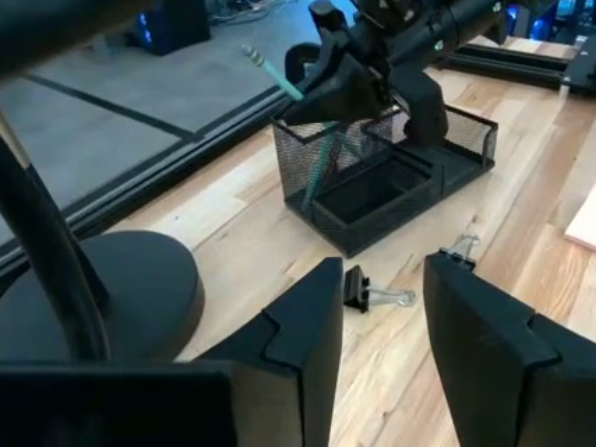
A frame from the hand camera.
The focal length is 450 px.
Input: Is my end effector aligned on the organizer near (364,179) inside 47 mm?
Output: No
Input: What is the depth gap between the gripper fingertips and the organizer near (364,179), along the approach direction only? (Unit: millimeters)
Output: 324 mm
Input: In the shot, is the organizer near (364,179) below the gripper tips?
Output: No
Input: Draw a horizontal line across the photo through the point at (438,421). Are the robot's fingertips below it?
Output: No
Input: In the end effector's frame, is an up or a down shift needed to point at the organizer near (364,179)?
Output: Down
